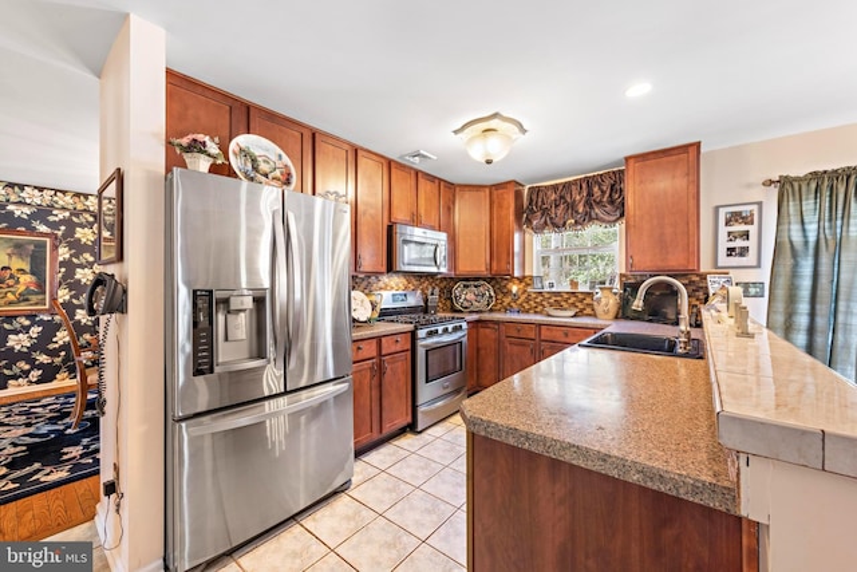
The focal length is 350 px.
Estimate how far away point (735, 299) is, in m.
1.763
